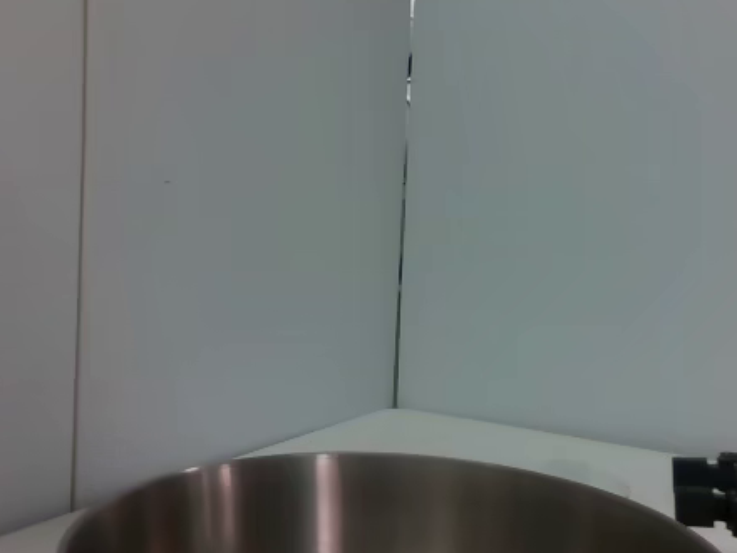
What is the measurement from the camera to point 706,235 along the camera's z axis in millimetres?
837

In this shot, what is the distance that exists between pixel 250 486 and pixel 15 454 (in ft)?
0.78

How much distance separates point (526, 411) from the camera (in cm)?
92.2

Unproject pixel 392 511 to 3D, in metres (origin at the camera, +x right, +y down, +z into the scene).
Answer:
(0.010, 0.101, 0.441)

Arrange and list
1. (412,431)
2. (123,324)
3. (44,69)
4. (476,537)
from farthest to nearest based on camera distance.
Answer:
(412,431) → (123,324) → (44,69) → (476,537)

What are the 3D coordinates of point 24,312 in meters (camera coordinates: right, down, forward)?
(-0.202, 0.021, 0.594)

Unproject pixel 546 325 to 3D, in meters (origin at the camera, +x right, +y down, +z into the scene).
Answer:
(0.157, 0.043, 0.907)

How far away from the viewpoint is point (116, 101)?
0.64 metres

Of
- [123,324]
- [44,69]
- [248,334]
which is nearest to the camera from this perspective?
[44,69]

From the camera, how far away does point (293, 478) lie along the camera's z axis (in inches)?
17.17

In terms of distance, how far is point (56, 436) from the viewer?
2.052 ft

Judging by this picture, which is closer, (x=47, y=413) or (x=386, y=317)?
(x=47, y=413)

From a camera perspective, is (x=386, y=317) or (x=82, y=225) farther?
(x=386, y=317)

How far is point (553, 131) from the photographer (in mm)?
890

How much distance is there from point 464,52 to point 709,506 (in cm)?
53.4

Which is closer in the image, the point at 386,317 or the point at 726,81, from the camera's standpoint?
the point at 726,81

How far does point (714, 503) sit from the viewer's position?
498 mm

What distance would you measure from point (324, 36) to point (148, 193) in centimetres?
23.8

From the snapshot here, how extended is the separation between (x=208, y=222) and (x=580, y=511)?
0.40 meters

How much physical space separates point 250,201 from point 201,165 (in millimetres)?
62

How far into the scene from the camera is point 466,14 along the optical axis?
92.3 cm

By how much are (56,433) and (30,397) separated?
0.107 feet

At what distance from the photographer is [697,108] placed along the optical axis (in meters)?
0.83
